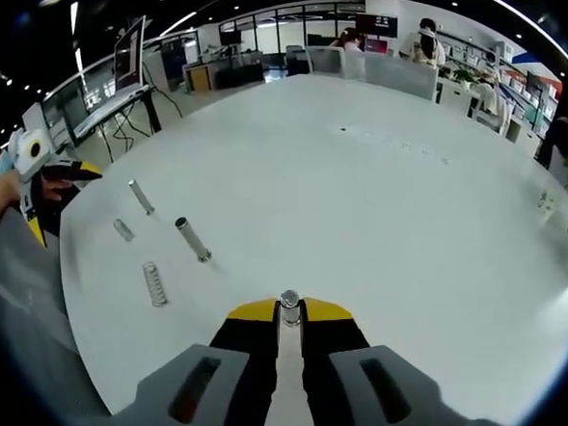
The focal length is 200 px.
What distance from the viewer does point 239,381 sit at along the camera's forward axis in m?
0.043

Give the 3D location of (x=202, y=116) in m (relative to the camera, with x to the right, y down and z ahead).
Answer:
(-0.244, -0.292, 0.533)

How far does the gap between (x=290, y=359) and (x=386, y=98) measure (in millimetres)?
759

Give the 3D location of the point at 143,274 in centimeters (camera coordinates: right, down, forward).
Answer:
(-16.3, 7.1, 18.8)

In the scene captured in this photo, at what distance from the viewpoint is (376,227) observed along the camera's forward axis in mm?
211

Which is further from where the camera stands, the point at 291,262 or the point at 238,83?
the point at 238,83

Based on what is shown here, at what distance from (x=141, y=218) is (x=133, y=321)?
0.520 ft

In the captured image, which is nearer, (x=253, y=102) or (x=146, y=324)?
(x=146, y=324)

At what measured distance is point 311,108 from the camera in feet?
1.575

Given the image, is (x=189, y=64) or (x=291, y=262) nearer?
(x=291, y=262)

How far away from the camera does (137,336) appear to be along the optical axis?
13.6 cm

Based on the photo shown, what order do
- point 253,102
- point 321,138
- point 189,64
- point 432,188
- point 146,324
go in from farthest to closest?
point 189,64
point 253,102
point 321,138
point 432,188
point 146,324

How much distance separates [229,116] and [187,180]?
282 millimetres

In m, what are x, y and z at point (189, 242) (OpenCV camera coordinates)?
(-0.088, 0.027, 0.175)

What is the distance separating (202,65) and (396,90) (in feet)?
15.567

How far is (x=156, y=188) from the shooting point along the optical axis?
0.976ft

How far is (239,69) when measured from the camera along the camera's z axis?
3.952 meters

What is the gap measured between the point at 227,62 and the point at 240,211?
201.86 inches

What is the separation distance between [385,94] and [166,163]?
75.0cm

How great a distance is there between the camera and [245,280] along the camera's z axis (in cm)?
18.1

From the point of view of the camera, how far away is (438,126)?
0.418m

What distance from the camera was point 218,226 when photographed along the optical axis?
0.230 metres

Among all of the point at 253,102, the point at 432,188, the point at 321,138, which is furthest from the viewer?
the point at 253,102
